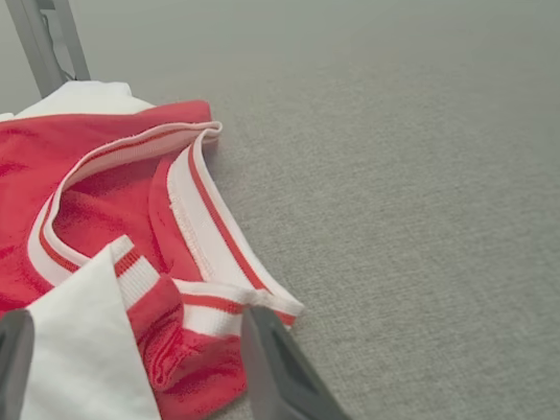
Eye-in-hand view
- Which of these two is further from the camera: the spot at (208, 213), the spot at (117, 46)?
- Probably the spot at (117, 46).
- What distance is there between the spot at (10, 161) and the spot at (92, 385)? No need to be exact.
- roughly 18 cm
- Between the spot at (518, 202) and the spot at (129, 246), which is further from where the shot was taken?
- The spot at (518, 202), by depth.
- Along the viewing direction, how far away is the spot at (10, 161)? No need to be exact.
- Approximately 25 cm.
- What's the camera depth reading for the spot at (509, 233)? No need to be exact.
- Approximately 22 cm.
